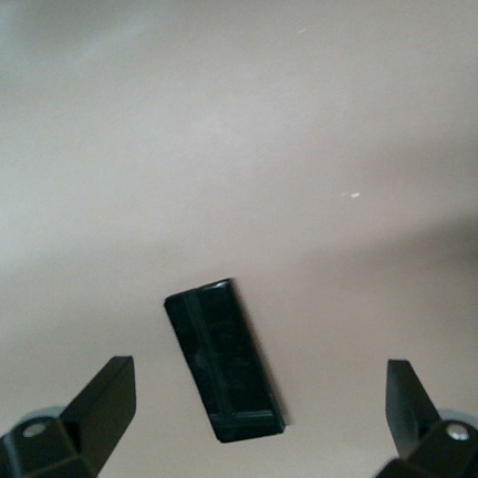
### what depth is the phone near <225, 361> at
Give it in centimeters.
41 cm

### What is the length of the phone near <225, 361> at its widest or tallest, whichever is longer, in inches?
6 in

